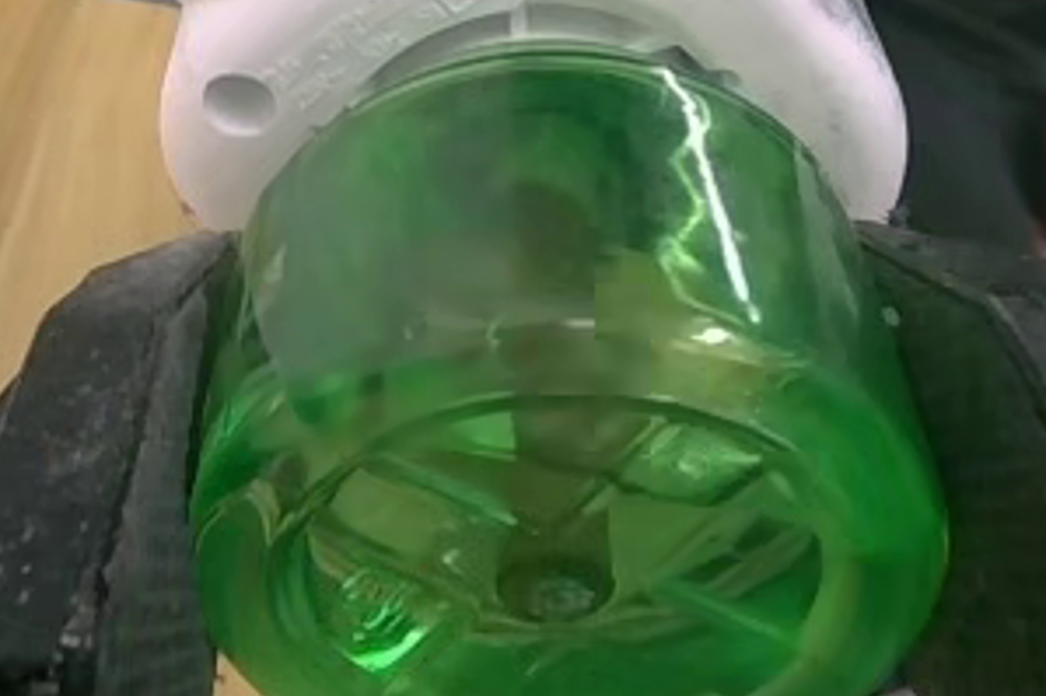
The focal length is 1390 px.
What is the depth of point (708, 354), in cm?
7.0
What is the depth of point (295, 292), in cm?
8.1
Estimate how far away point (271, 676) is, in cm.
8.3
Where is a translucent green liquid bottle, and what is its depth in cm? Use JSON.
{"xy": [571, 501], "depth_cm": 7.6}
